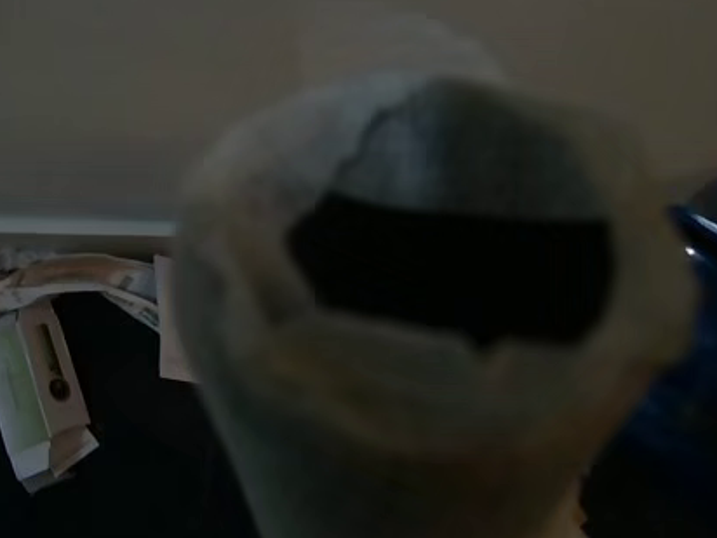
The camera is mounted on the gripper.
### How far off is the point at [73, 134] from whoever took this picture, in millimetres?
583 mm

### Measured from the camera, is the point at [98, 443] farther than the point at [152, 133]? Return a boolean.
true

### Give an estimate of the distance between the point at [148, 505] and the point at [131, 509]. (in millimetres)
18 mm

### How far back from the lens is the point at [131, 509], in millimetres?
733 mm

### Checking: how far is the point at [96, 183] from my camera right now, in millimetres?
673 mm

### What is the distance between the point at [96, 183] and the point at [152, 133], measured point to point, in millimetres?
122 mm

